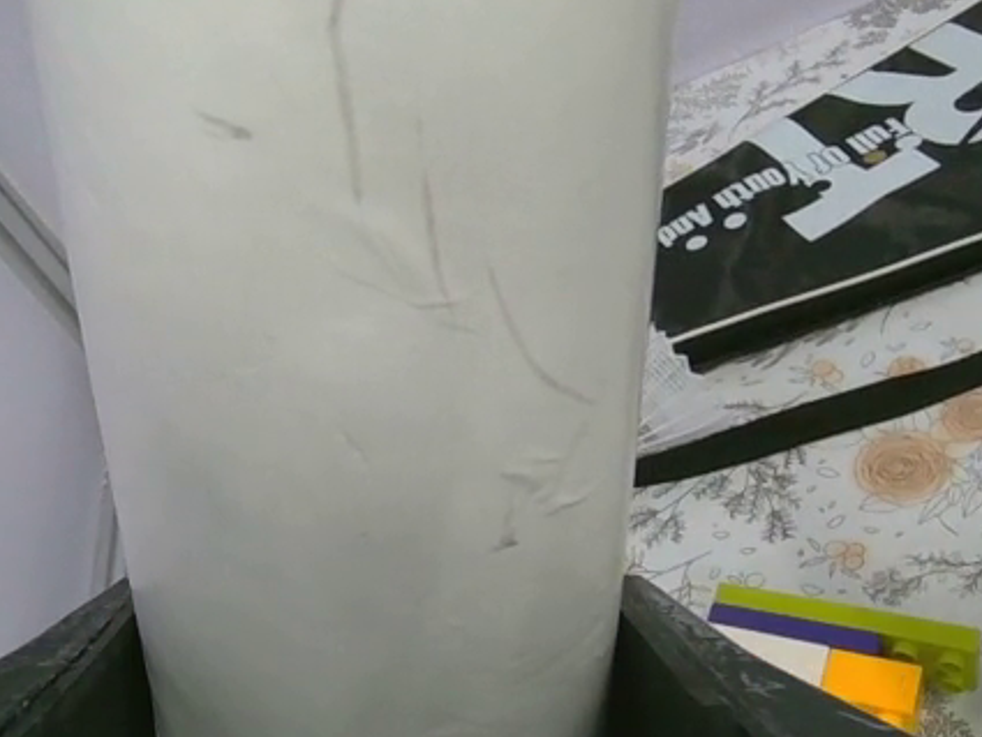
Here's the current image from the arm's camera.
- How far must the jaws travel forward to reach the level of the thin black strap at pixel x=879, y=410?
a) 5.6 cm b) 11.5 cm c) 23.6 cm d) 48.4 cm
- c
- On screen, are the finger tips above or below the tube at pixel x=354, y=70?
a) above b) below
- b
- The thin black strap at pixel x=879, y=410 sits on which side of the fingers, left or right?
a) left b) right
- b
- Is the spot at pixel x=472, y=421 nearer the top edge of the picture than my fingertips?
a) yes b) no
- a
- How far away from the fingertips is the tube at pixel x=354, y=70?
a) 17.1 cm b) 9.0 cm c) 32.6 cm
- b
